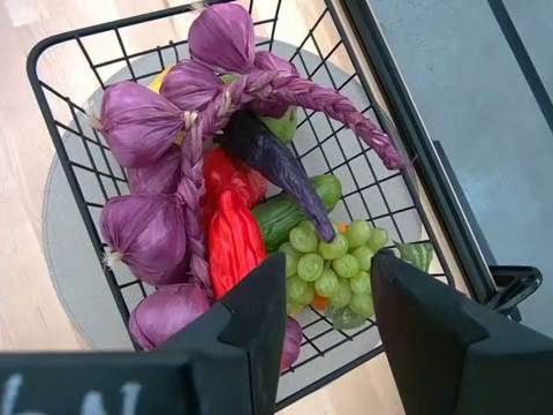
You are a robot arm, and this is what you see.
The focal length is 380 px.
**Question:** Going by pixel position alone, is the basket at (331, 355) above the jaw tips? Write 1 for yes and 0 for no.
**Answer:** 0

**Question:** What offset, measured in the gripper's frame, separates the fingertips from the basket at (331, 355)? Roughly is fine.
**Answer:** right 27mm, down 220mm and forward 211mm

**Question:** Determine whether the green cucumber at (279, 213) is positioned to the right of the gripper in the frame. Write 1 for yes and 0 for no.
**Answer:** 0

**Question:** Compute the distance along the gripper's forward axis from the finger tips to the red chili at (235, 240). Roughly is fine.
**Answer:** approx. 130mm

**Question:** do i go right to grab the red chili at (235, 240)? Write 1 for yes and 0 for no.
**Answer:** 0

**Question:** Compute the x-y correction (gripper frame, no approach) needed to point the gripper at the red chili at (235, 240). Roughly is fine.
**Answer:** left 50mm and down 52mm

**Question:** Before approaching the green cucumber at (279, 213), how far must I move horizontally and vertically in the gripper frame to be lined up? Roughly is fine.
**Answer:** left 22mm and down 47mm

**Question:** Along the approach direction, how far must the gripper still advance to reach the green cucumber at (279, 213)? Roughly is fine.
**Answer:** approx. 167mm

